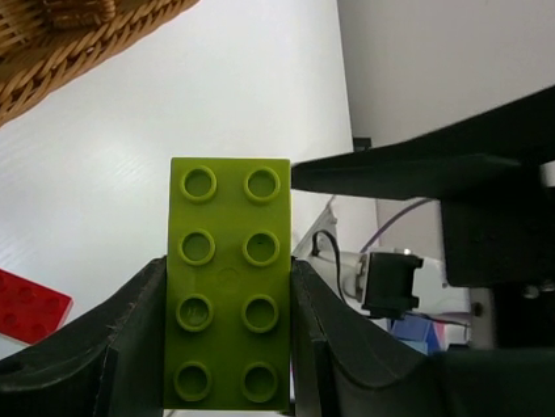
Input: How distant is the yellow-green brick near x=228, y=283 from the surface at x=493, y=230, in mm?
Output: about 116 mm
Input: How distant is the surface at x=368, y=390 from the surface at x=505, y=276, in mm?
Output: about 163 mm
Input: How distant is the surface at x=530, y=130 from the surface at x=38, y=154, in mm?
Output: about 285 mm
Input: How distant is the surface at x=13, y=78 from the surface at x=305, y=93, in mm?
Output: about 483 mm
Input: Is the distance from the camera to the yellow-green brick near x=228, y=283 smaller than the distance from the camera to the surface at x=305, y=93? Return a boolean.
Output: true
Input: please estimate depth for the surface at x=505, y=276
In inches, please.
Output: about 7.6 in
